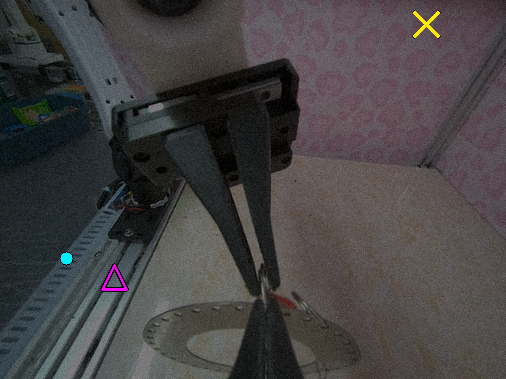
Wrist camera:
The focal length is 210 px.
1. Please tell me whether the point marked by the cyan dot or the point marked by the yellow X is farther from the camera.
For the point marked by the cyan dot versus the point marked by the yellow X, the deeper object is the point marked by the yellow X.
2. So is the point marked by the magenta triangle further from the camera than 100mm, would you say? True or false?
true
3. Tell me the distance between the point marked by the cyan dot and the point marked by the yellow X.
The real-world distance between the point marked by the cyan dot and the point marked by the yellow X is approximately 860mm.
